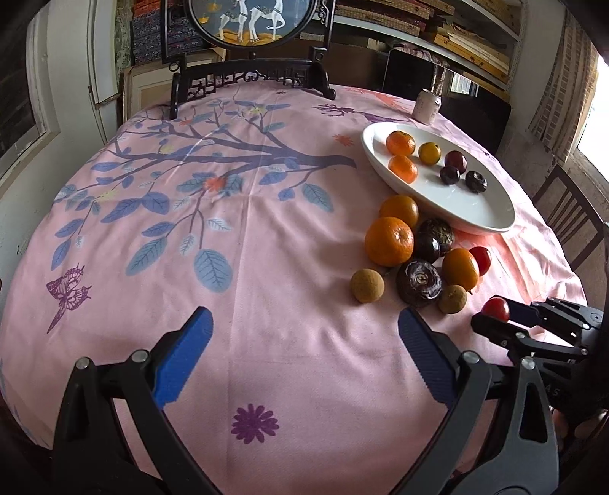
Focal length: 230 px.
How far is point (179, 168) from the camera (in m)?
0.250
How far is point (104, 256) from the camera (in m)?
0.157
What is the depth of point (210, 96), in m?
0.436
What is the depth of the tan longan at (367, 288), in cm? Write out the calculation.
Real span ~ 2.5 cm
Opposite edges: (367, 268), (367, 303)
Span in pixels = 303 - 268 = 35 px
Depth = focal length * real span / span in pixels = 230 * 2.5 / 35 = 16.4 cm
